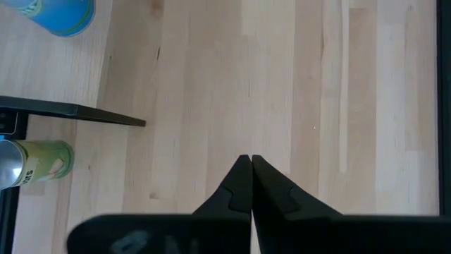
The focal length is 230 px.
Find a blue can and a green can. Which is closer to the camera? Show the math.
Blue can: pixel (65, 16), depth ≈ 23.2 cm
Green can: pixel (35, 161), depth ≈ 31.9 cm
Comparison: 23.2 < 31.9
Answer: blue can
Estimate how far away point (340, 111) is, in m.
0.38
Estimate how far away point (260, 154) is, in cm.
38.4
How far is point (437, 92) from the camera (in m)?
0.38
